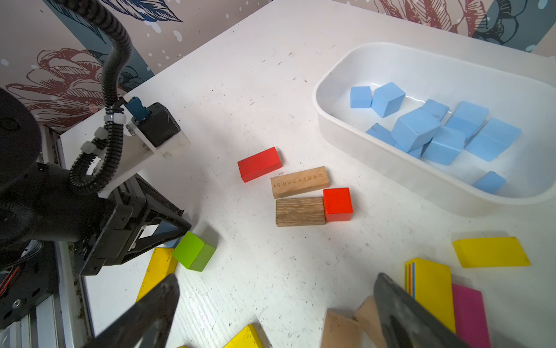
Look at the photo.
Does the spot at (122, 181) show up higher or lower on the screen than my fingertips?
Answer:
Higher
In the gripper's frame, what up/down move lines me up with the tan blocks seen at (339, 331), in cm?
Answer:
Down by 10.0 cm
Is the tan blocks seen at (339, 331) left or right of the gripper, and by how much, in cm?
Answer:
Right by 5.3 cm
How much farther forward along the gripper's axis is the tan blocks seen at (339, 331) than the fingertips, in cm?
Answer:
3.0 cm
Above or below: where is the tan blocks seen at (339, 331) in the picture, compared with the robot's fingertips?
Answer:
Below
